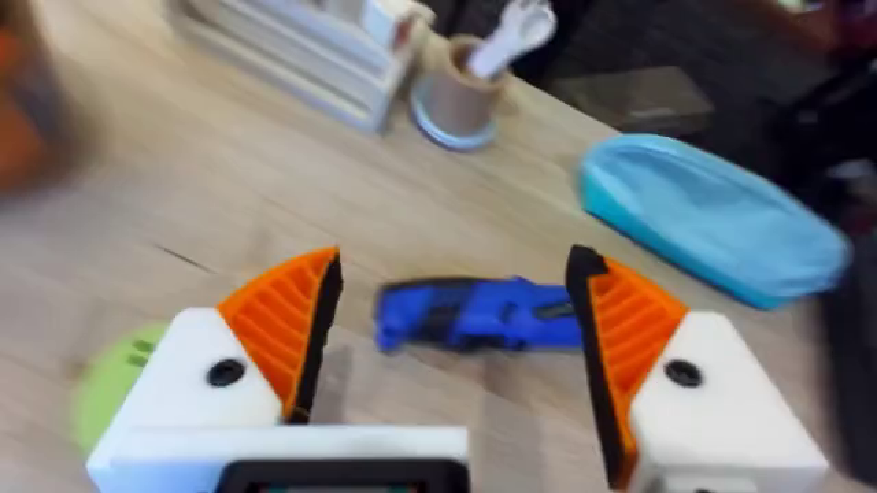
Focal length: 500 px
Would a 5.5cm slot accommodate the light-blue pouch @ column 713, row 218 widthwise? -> no
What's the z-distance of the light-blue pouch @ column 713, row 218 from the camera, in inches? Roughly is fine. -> 17in
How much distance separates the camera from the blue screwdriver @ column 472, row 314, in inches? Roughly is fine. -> 13in
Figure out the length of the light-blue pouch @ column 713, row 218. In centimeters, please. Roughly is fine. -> 24cm
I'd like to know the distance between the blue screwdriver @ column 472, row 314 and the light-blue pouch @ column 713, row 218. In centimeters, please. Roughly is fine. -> 24cm
